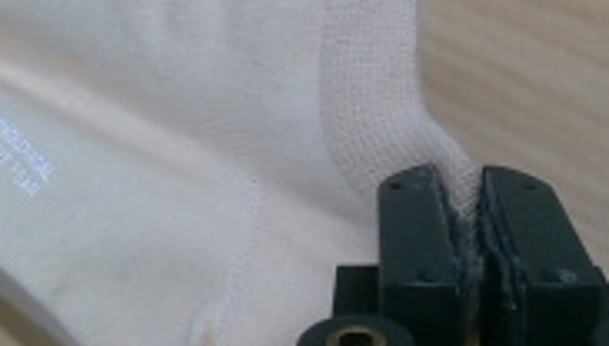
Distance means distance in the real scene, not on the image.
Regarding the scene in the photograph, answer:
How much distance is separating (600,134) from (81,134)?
11.5 centimetres

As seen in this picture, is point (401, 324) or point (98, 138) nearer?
point (401, 324)

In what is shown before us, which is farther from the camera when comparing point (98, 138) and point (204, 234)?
point (98, 138)

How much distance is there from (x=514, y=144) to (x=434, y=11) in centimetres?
5.3

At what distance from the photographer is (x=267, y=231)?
0.344ft

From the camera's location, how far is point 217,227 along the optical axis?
0.11m

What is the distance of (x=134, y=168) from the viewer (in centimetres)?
13.0

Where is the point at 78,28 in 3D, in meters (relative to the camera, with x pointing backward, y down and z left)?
(-0.154, -0.029, 0.045)

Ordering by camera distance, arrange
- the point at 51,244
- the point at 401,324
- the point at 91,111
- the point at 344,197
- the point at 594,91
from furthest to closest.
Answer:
the point at 594,91 → the point at 91,111 → the point at 51,244 → the point at 344,197 → the point at 401,324

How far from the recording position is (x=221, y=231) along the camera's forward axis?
10.9 centimetres

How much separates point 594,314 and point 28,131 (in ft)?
0.40

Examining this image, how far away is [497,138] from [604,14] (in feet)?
0.16

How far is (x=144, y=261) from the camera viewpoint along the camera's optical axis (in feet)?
0.36

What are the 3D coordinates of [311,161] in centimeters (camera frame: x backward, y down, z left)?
(-10.6, -0.2, -0.1)

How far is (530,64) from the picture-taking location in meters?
0.18

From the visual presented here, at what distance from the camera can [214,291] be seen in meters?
0.10

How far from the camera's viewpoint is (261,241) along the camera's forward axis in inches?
4.08

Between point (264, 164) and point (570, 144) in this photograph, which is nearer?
point (264, 164)

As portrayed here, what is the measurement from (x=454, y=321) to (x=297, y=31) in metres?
0.06

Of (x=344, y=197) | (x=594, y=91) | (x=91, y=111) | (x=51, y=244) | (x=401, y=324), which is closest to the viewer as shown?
(x=401, y=324)

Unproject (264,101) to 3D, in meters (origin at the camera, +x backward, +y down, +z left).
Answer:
(-0.115, -0.011, 0.006)

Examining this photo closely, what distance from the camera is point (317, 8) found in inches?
4.48

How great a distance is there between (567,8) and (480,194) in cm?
12.0
